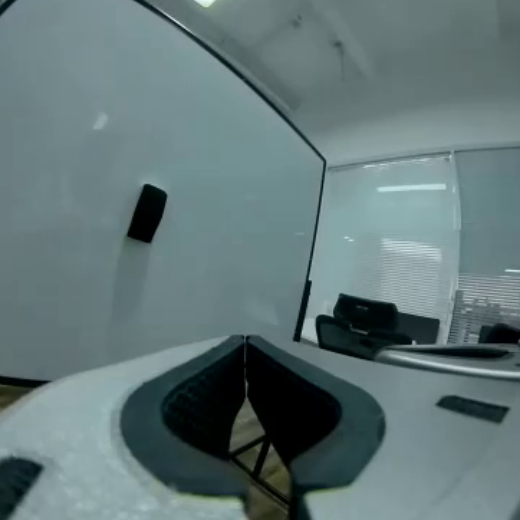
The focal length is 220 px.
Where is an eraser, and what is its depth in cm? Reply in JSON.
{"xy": [148, 211], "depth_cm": 39.2}
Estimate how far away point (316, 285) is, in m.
1.966
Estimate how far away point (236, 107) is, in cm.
56.7
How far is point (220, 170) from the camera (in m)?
0.540
